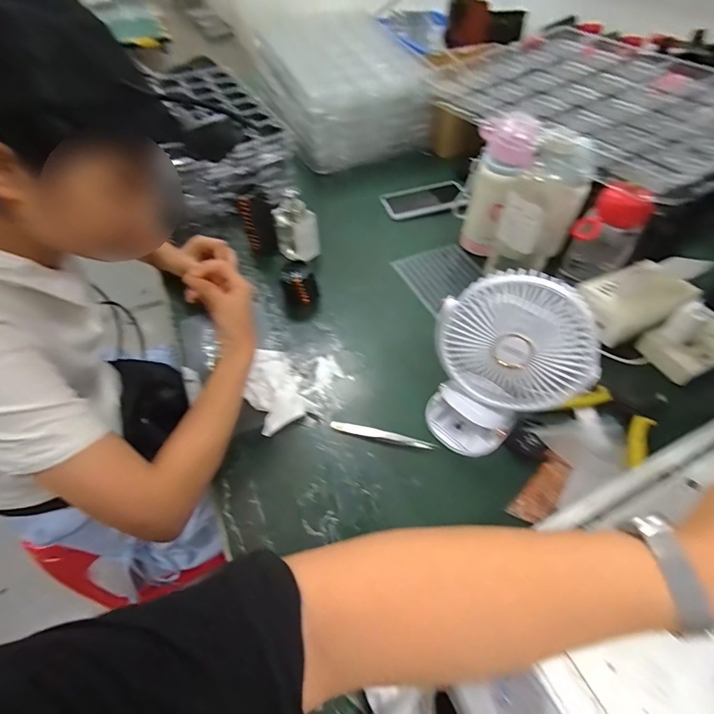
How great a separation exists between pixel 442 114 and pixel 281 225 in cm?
49.2

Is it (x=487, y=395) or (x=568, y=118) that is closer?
(x=487, y=395)

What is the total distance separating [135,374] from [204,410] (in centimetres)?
31.9

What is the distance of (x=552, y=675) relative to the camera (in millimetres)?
236

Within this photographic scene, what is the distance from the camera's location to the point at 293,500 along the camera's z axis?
0.449 m

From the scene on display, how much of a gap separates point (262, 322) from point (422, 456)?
31.8 cm

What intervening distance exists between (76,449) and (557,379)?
477 millimetres

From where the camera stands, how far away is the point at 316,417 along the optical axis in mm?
517

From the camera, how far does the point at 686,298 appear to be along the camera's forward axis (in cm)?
52.9

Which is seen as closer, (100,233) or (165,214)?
(100,233)

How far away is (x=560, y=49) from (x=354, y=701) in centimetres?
93.0

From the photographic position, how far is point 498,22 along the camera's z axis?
1082 millimetres

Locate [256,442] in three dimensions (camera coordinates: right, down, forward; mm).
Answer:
(-125, 107, 500)

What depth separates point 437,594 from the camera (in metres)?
0.232

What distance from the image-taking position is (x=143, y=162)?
1.369 ft

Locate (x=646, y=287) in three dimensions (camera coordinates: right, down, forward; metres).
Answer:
(0.384, -0.092, 0.533)

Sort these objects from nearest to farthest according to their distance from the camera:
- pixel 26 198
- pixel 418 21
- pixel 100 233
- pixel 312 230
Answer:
pixel 26 198 < pixel 100 233 < pixel 312 230 < pixel 418 21

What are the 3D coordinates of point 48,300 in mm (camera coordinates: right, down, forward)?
(-368, -67, 478)

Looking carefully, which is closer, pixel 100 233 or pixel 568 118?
pixel 100 233

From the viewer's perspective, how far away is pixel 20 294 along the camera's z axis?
44.2 centimetres

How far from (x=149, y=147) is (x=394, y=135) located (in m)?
0.662

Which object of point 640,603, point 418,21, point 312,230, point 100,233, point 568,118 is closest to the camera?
point 640,603

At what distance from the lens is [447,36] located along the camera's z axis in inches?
42.49
